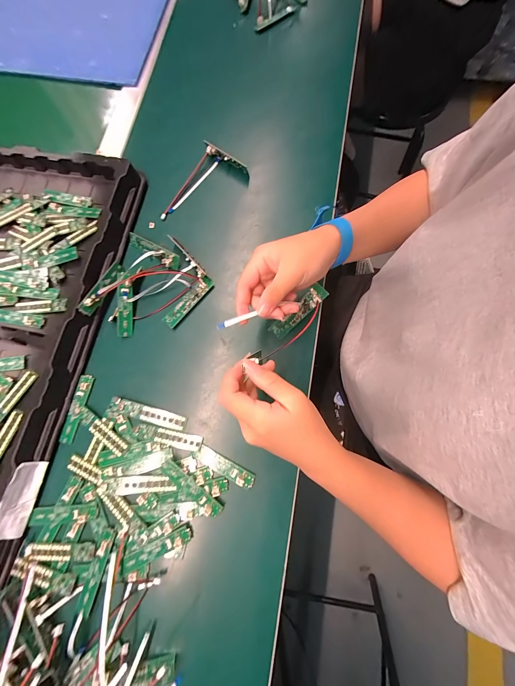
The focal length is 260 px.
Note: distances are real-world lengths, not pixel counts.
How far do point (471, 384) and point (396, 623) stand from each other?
1089mm

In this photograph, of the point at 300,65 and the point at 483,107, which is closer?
the point at 300,65

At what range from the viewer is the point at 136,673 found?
10.00 inches

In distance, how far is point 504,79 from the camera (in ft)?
3.755

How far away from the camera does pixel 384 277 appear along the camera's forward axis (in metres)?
0.310

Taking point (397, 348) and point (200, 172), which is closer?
point (397, 348)

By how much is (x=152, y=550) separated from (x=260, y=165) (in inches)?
21.06

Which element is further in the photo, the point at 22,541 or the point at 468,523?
the point at 22,541

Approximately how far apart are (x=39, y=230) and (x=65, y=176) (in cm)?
10.0

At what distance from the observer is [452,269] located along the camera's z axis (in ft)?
0.766

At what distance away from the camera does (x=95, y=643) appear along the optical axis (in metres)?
0.271

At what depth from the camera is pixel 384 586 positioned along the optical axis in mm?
866

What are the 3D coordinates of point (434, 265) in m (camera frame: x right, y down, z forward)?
(0.165, -0.072, 0.247)

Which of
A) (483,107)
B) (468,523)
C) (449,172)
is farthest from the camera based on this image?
(483,107)

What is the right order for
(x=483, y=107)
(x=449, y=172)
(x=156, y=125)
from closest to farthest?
(x=449, y=172), (x=156, y=125), (x=483, y=107)

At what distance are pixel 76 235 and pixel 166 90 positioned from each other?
32.8 centimetres

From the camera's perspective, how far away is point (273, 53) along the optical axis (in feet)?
1.671

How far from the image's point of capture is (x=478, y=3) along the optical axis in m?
0.561

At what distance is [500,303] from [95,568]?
1.513 ft

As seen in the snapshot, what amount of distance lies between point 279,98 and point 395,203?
467 mm

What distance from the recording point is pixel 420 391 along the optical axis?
23.6 cm

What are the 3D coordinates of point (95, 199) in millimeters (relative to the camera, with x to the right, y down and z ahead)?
(-242, -215, 396)

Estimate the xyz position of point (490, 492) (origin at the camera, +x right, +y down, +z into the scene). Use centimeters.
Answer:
(17.0, 10.9, 19.3)
